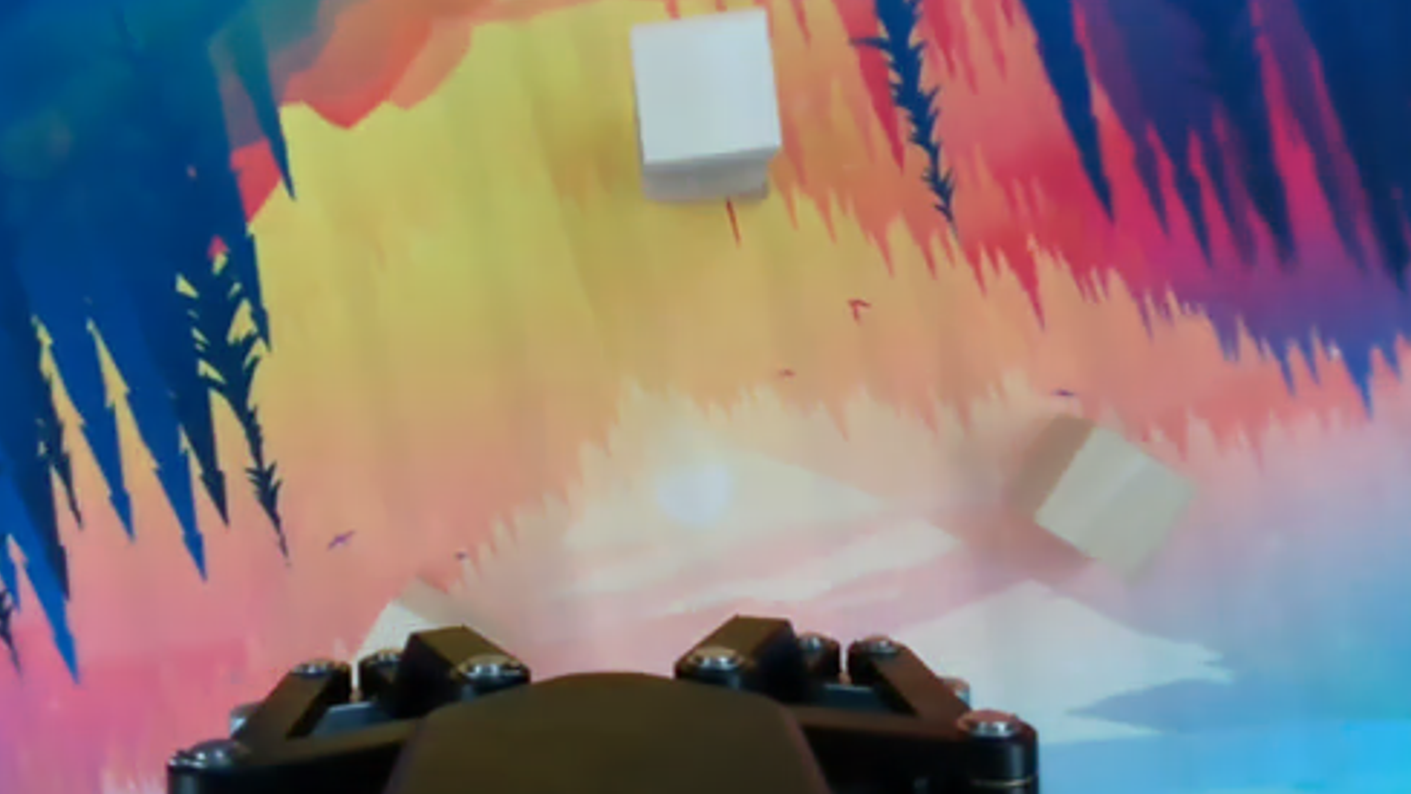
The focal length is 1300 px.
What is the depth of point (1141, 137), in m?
0.35
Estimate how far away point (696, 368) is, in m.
0.35
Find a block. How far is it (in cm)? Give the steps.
Pixel: (705, 90)
Edges: (639, 114), (776, 100)
Apparent size = √((776 − 639)² + (114 − 100)²) = 138 px
Real size ≈ 2.8 cm
Depth = focal length × real size ÷ apparent size = 1300 × 2.8 ÷ 138 = 26.4 cm
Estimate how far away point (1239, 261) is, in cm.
34.5
